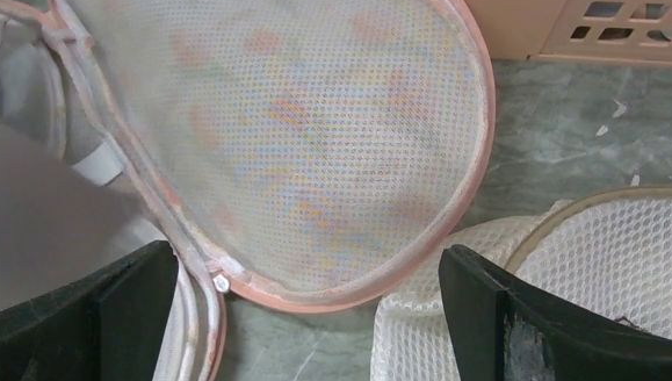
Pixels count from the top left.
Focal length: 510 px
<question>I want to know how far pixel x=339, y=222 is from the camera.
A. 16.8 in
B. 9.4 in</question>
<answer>B</answer>
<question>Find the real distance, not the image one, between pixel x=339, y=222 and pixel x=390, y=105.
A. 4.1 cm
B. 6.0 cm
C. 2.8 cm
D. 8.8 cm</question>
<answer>B</answer>
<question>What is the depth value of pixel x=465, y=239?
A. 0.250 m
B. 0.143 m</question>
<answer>A</answer>
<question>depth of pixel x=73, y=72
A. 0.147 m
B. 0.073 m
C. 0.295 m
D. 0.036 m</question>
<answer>C</answer>
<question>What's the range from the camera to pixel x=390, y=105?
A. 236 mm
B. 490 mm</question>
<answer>A</answer>
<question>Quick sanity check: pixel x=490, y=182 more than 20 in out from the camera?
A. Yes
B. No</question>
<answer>B</answer>
